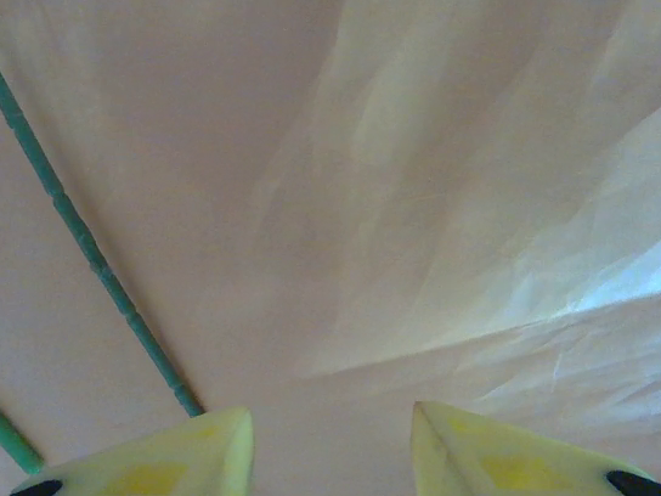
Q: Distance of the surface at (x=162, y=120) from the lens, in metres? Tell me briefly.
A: The camera sees the surface at (x=162, y=120) at a depth of 0.112 metres.
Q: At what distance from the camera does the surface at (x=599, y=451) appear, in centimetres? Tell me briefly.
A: Looking through the camera, the surface at (x=599, y=451) is about 12.8 centimetres away.
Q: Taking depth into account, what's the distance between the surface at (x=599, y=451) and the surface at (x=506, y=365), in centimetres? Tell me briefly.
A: The surface at (x=599, y=451) and the surface at (x=506, y=365) sit about 3.7 centimetres from each other.
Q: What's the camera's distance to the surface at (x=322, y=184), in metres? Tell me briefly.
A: Seen from the camera, the surface at (x=322, y=184) lies at a depth of 0.112 metres.
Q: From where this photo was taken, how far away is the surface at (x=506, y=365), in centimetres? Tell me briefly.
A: Looking through the camera, the surface at (x=506, y=365) is about 12.2 centimetres away.
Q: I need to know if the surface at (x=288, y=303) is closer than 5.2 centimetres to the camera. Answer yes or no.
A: no
